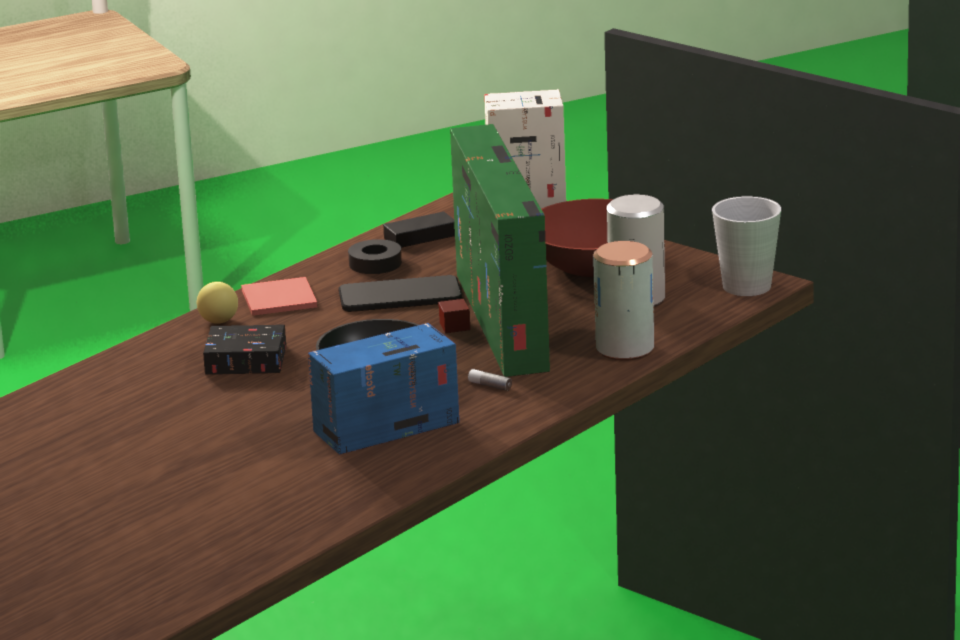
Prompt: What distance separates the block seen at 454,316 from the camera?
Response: 11.3 ft

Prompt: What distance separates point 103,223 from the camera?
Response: 19.0 ft

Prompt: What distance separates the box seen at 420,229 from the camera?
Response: 12.2 ft

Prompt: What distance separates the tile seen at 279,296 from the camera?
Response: 11.7 ft

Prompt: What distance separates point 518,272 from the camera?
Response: 10.8 ft

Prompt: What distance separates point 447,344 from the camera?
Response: 10.5 ft

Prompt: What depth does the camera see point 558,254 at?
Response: 11.7 ft

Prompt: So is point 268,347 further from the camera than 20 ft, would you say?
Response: no

